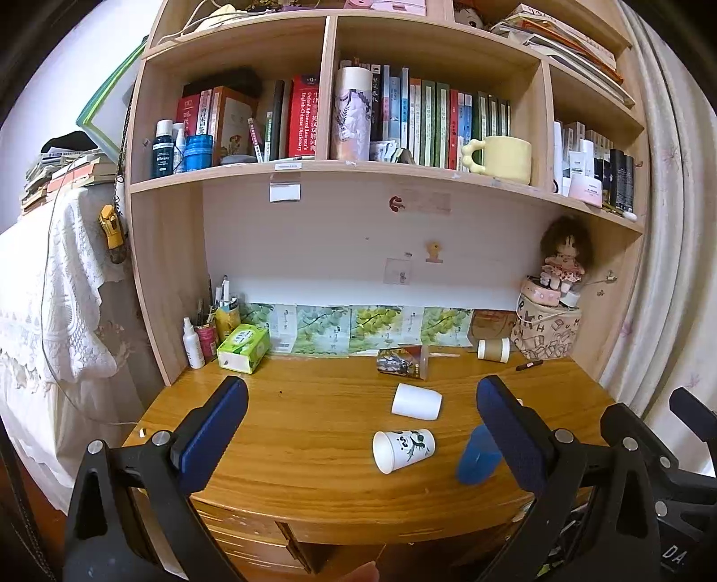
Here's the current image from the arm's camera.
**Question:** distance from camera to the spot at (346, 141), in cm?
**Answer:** Approximately 36.8 cm.

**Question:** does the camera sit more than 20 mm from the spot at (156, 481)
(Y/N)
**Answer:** Y.

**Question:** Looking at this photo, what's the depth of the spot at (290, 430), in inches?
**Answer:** Approximately 18.0 in.

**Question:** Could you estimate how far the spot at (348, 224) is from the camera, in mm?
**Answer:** Approximately 681 mm.

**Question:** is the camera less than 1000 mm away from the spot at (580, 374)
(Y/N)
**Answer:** Y.

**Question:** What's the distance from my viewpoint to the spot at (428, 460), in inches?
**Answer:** Approximately 15.7 in.

